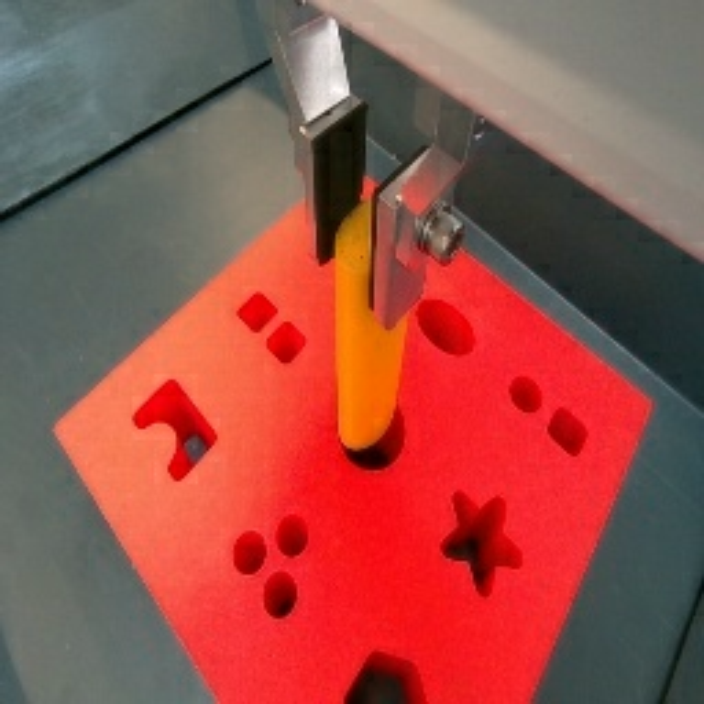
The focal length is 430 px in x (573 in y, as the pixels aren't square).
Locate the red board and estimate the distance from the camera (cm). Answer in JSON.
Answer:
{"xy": [276, 441], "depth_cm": 21.9}

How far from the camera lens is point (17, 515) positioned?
0.818 feet

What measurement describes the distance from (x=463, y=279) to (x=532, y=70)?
0.695 ft

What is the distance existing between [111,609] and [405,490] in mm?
165

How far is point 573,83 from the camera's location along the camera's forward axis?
61 millimetres

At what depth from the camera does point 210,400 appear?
22.9 centimetres

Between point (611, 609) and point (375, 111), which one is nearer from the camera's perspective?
point (611, 609)

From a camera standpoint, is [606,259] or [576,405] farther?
[606,259]

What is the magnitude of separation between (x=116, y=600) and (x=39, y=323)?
0.171 metres

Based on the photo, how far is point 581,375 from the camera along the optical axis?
242 mm

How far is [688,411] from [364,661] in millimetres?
263

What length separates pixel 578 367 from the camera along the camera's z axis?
0.245m

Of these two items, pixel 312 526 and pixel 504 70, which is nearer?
pixel 504 70

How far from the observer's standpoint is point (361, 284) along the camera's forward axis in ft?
0.512

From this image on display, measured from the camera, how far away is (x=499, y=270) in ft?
1.118

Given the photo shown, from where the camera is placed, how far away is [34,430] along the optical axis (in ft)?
0.895

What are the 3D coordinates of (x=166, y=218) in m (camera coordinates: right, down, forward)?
(-0.149, -0.084, 0.358)

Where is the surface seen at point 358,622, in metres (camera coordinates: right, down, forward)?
(0.006, 0.088, 0.184)
